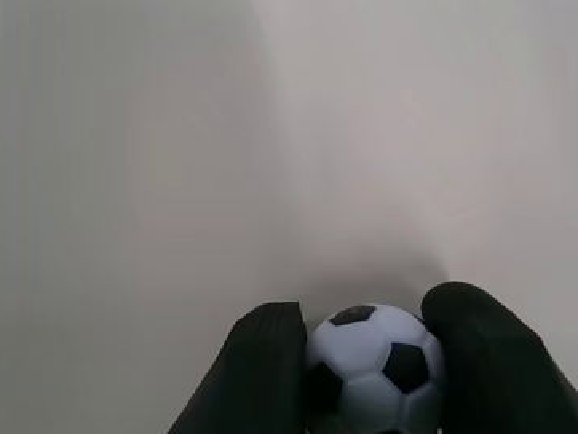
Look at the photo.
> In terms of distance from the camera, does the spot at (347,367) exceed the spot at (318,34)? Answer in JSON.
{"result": false}
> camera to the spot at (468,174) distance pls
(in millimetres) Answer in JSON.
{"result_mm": 116}
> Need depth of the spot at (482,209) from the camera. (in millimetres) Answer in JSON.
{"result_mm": 113}
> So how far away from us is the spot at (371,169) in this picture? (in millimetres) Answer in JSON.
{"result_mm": 117}
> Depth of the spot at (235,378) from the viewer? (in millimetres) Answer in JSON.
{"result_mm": 72}
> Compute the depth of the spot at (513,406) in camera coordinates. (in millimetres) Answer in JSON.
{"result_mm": 63}
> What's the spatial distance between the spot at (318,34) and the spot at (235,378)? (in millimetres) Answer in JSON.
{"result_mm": 79}
